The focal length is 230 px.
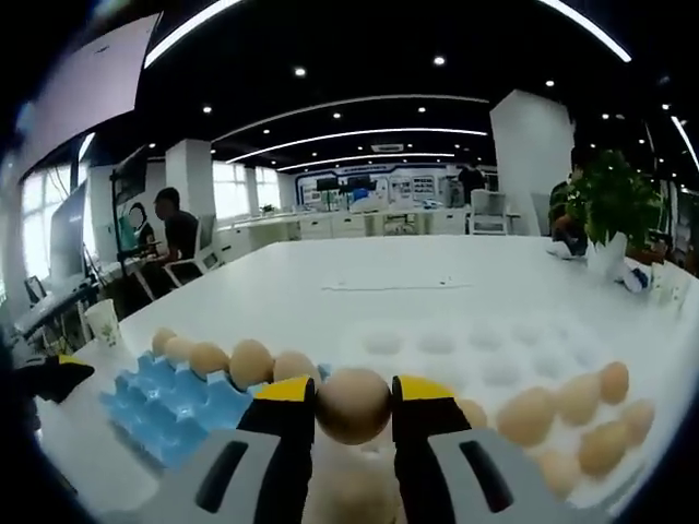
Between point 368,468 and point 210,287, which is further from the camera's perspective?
point 210,287

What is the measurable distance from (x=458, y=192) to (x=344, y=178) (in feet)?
10.501

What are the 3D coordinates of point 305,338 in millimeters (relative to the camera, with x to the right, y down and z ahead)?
(-64, 91, 295)

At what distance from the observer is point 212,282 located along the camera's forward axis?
1.853 feet

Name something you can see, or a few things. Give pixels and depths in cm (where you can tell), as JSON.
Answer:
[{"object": "blue egg tray", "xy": [164, 409]}, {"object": "white moulded tray", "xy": [513, 349], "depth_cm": 17.7}, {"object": "tan egg", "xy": [353, 404], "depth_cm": 9.3}]

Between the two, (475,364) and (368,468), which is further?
(475,364)

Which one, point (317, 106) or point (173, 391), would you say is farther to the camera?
point (317, 106)

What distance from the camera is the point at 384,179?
5.344 meters

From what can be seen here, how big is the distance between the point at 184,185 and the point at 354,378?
4488 millimetres

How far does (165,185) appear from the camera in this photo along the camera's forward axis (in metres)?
3.405

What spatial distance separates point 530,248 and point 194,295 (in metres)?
1.047

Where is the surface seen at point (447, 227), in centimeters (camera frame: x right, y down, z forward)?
(109.9, -50.7, 250.9)

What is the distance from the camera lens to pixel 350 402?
93 millimetres

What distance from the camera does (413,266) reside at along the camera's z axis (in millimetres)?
556

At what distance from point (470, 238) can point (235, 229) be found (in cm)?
304.2

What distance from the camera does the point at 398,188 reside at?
5368mm

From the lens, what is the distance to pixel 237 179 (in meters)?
5.415

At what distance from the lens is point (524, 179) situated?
7.827 feet
